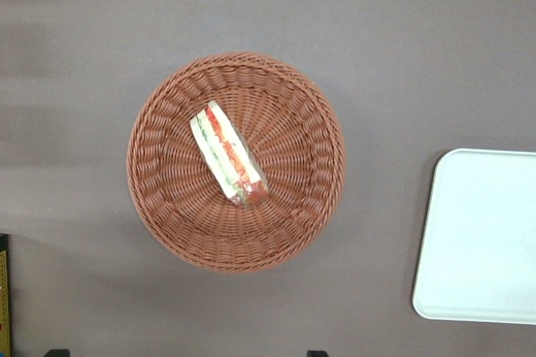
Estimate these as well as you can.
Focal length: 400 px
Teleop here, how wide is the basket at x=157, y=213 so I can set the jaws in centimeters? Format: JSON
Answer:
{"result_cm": 29.2}
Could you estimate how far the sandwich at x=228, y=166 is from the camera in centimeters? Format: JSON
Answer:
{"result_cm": 48.1}
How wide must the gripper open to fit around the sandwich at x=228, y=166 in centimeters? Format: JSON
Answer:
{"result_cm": 5.2}
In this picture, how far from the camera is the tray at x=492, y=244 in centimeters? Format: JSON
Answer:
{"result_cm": 60.5}
